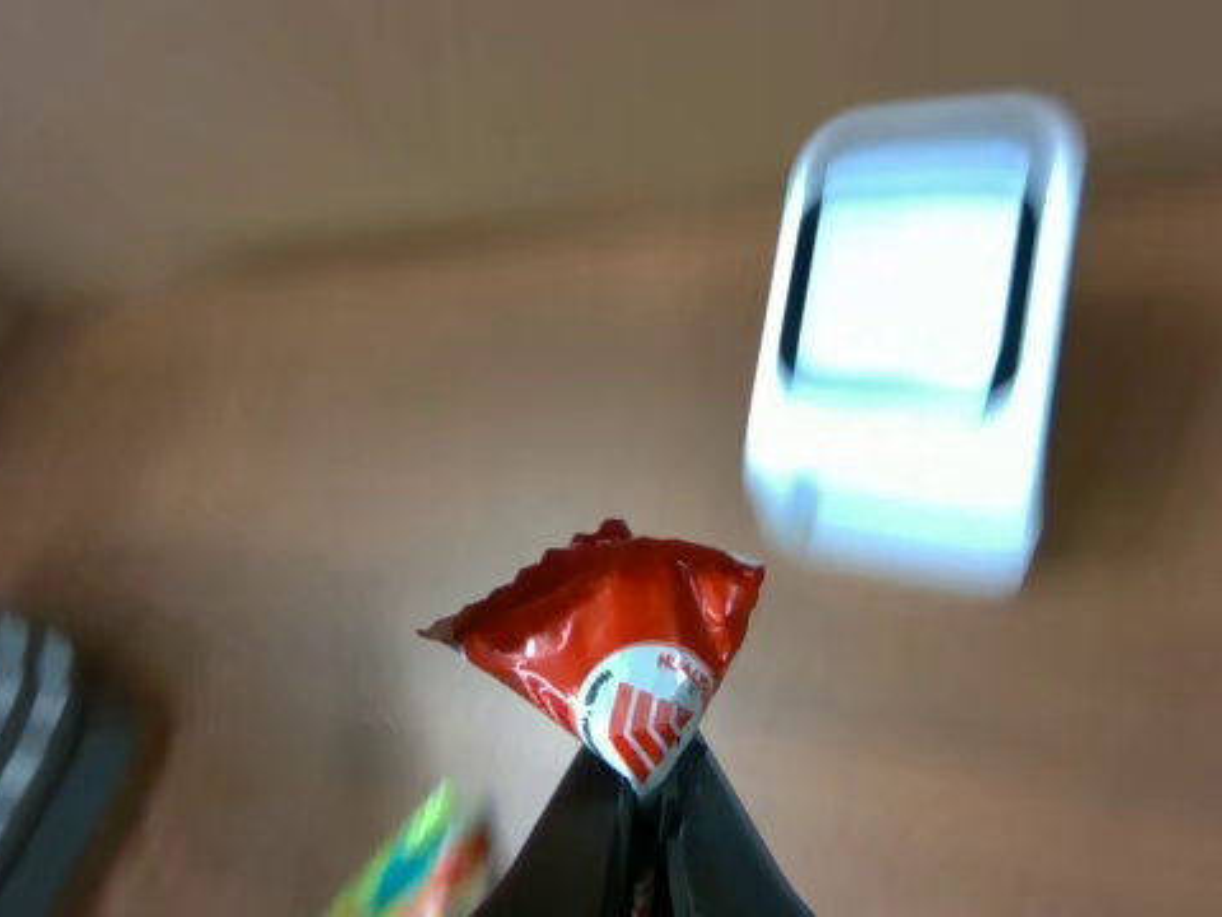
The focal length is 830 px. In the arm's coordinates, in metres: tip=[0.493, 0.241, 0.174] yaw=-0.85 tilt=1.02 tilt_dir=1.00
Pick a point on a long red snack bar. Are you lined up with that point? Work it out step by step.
Long red snack bar: pixel (607, 635)
Going straight down, the gripper lands at: (645, 758)
Error right in the image: about 0.006 m, ignoring height (the point only appears left of the landing spot because of the viewpoint)
Error up in the image: about 0.008 m
Image right, in the arm's axes = (cos(yaw), sin(yaw)) = (cos(-0.85), sin(-0.85)) = (0.660, -0.751)
Image up, in the arm's axes = (-sin(yaw), cos(yaw)) = (0.751, 0.660)
Move = error right * image right + error up * image up = 0.006 * (0.660, -0.751) + 0.008 * (0.751, 0.660) = (0.010, 0.001) m
New position = tip + move = (0.493, 0.241) + (0.010, 0.001) = (0.503, 0.242) m
Length of the move = sqrt(0.010^2 + 0.001^2) = 0.010 m
Lined up (within 0.02 m)? 0.010 < 0.02, so yes
